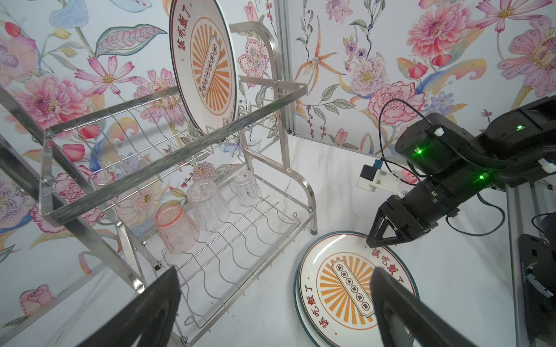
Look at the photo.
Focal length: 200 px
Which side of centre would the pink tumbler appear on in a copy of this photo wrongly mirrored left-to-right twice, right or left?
Left.
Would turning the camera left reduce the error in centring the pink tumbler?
Yes.
